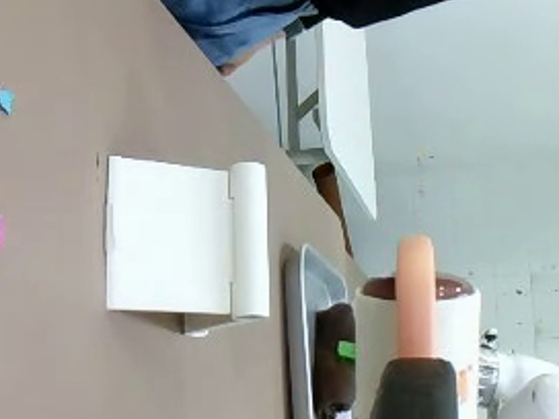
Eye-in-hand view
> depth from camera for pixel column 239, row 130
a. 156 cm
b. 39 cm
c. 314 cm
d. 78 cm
d
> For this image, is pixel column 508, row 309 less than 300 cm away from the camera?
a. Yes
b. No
b
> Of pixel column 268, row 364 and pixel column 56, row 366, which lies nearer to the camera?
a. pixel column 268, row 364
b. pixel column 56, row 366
b
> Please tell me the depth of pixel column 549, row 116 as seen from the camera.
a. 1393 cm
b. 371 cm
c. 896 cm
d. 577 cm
b
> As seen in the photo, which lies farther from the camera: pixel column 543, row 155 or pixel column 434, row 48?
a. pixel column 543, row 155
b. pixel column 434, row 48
a
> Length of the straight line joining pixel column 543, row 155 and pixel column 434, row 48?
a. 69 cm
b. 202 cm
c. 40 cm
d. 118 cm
d
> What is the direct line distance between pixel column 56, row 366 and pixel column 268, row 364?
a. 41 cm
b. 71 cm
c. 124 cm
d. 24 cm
a
